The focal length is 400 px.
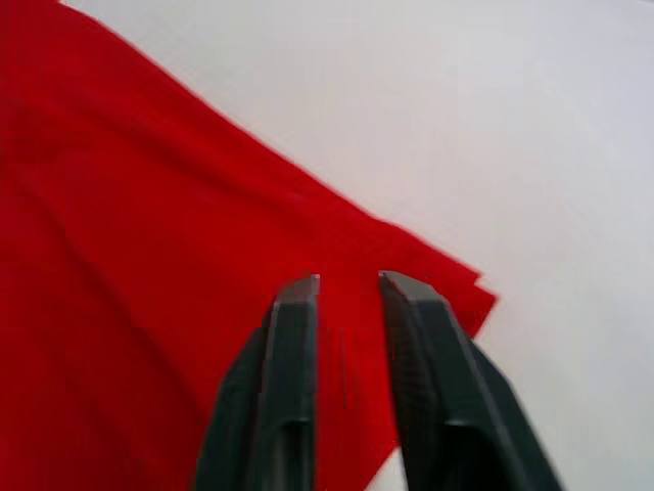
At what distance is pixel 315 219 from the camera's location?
14.8 cm

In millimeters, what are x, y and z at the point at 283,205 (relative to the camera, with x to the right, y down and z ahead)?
(-17, -14, 153)

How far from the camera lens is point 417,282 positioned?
0.281 ft

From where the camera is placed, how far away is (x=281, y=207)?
0.502 feet

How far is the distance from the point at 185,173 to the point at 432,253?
0.341 ft

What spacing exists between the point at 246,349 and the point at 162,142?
13.3cm

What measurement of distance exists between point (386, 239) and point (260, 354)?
0.279 feet

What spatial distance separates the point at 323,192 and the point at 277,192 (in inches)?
0.71

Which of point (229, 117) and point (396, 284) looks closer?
point (396, 284)

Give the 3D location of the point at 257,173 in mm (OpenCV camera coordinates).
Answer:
(-29, -28, 162)

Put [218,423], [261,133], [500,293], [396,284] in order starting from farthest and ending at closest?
[261,133]
[500,293]
[396,284]
[218,423]

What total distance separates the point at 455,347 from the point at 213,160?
0.133 m

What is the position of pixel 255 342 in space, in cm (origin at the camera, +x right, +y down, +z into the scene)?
(-1.3, 1.8, 7.0)

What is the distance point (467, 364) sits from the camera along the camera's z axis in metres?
0.063

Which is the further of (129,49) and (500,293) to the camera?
(129,49)

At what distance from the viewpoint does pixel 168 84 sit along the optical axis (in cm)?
19.4

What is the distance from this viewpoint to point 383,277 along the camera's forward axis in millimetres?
94

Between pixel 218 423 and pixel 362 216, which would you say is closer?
pixel 218 423

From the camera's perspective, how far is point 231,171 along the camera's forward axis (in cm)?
16.3

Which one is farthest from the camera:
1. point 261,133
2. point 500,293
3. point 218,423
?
point 261,133

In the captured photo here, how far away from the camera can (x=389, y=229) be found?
14.7 cm

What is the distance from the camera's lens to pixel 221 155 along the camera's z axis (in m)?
0.167

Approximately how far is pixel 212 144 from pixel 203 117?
0.062 feet
